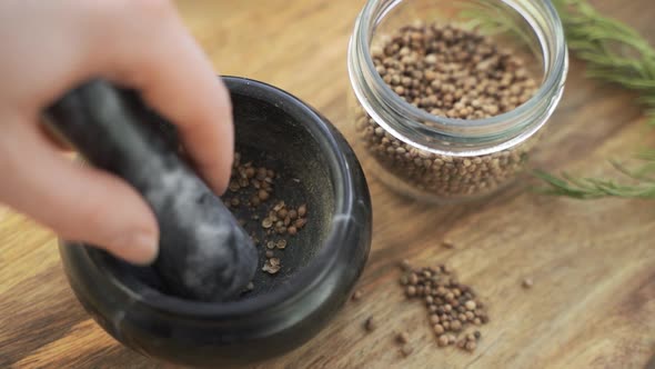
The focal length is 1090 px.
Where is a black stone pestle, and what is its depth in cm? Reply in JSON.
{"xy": [162, 185], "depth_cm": 38.7}
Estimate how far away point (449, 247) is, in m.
0.50
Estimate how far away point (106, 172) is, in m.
0.38
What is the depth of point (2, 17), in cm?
34.2
